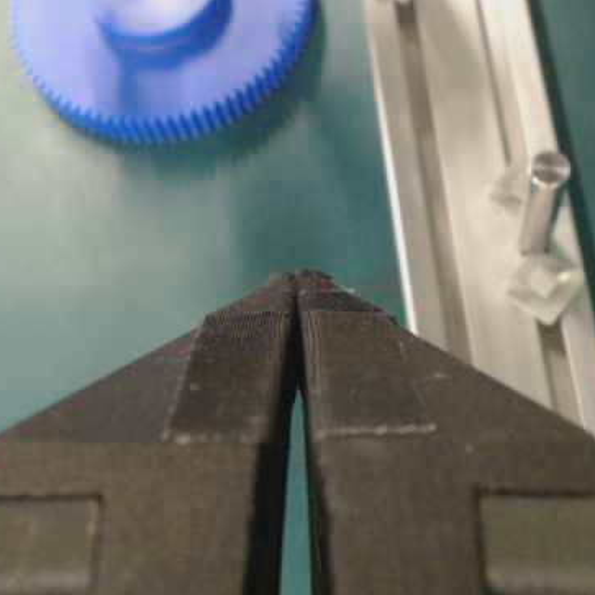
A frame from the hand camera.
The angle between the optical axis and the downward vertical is 22 deg.
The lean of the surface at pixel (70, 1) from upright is 88 deg.
